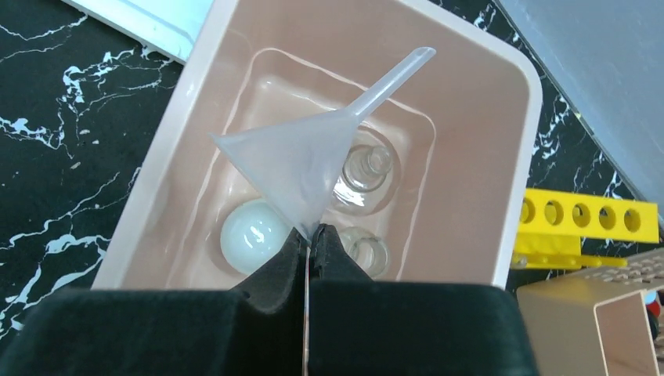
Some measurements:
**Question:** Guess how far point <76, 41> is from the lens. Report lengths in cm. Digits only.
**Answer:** 28

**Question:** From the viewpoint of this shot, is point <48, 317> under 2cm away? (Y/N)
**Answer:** N

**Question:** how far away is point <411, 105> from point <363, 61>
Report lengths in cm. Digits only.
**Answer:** 7

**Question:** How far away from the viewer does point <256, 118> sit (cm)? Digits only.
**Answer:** 31

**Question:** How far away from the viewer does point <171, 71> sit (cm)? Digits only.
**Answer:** 30

